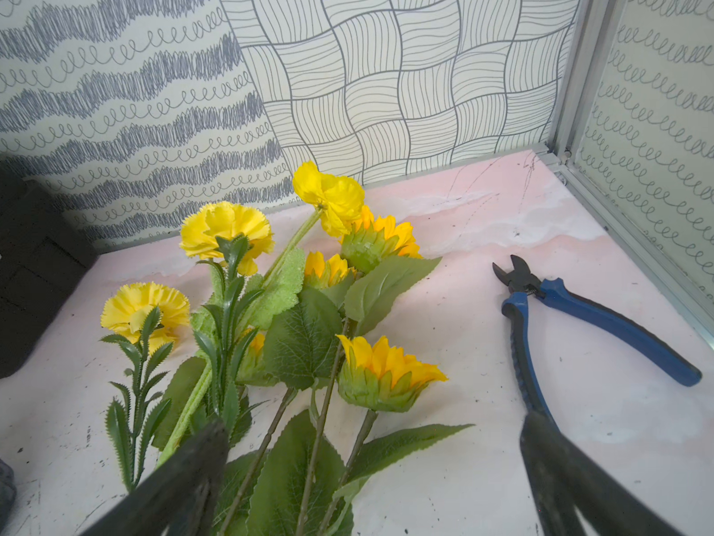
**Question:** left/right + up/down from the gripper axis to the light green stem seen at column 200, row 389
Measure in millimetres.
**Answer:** 119 mm left / 79 mm down

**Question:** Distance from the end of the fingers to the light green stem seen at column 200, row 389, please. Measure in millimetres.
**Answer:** 166 mm

